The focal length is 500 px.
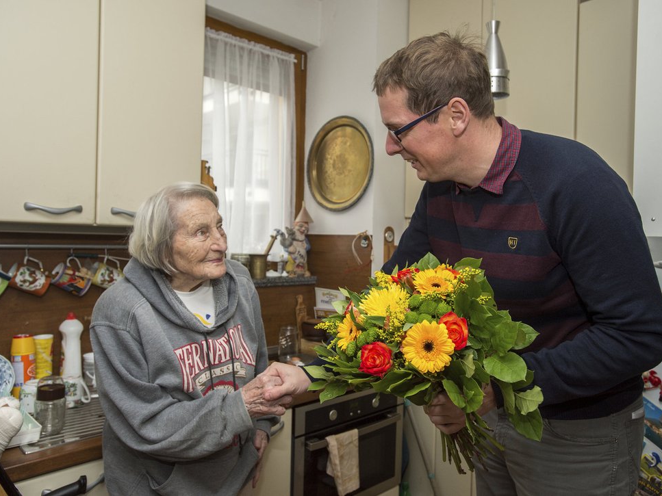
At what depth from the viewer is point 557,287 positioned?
3.53 feet

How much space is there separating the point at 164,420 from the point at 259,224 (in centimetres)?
163

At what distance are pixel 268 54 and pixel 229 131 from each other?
530mm

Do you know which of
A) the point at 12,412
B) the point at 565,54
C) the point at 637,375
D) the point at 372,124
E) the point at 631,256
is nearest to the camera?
the point at 631,256

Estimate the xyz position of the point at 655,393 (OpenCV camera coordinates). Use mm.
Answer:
(1132, 509, 1746)

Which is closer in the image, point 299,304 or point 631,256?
point 631,256

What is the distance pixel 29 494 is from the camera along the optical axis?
1.44 meters

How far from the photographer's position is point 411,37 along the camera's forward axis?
2.84 meters

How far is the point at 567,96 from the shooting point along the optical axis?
219cm

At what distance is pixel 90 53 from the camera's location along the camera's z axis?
1731 mm

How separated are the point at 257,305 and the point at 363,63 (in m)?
1.62

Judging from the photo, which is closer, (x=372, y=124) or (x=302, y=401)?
(x=302, y=401)

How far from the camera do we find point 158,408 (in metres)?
1.36

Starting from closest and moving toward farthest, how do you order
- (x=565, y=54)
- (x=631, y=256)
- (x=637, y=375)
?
(x=631, y=256) < (x=637, y=375) < (x=565, y=54)

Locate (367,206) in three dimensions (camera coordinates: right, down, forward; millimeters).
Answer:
(197, -222, 2720)

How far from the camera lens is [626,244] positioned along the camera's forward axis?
3.05 ft

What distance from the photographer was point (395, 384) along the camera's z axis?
35.6 inches

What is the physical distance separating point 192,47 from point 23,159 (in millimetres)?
772

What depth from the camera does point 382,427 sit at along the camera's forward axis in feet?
7.71

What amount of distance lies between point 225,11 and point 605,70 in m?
1.81

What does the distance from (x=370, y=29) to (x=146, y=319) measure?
2043mm

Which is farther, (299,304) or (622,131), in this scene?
(299,304)

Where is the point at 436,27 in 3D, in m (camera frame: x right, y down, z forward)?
(0.57, -1.20, 2.71)
